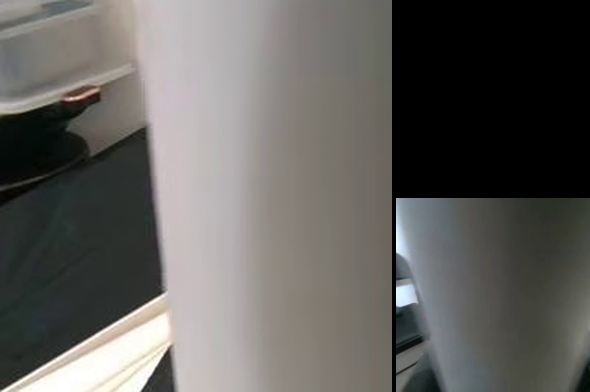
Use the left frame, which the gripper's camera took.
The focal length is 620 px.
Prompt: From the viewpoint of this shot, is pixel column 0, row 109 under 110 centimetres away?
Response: yes

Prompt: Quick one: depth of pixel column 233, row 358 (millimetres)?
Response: 61 millimetres

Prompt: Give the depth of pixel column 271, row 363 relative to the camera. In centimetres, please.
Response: 5.8 centimetres

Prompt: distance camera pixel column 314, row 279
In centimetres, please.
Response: 5.4 centimetres

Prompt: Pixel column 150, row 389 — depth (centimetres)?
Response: 8.0 centimetres

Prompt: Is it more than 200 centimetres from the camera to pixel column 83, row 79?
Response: no

